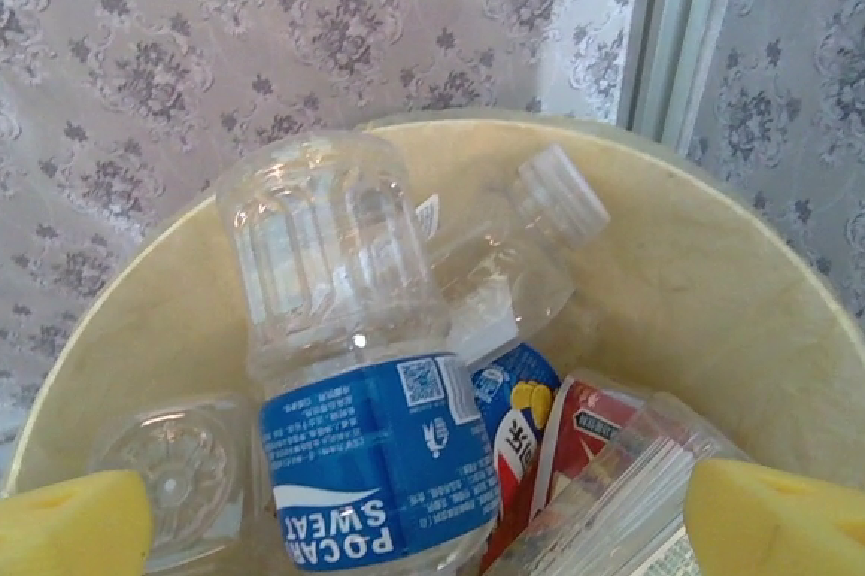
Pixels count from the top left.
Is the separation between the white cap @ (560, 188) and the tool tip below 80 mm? Nope
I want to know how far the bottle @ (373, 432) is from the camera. 146 mm
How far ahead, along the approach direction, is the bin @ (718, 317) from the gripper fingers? 131 mm
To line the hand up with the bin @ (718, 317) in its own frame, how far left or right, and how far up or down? Right by 122 mm; down by 42 mm
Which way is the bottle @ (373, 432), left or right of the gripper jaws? Left
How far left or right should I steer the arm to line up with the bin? Right by 122 mm
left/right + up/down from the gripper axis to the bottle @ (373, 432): Left by 10 mm; down by 26 mm
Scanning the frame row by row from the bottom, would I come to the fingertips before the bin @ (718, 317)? Yep
